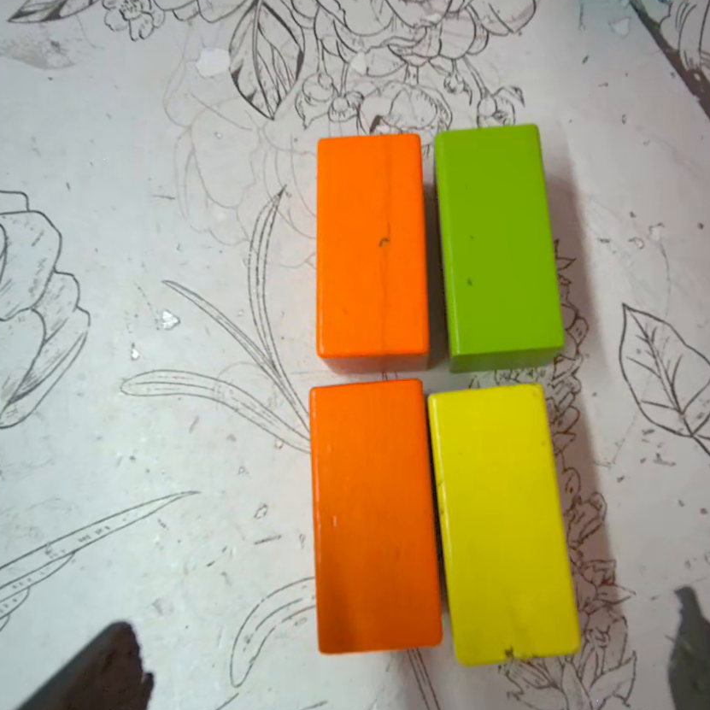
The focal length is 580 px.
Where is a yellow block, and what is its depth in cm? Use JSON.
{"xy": [501, 525], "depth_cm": 14.1}
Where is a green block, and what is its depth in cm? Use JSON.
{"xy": [493, 242], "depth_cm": 15.6}
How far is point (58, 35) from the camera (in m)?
0.211
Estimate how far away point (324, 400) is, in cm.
14.9
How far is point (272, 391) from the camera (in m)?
0.180
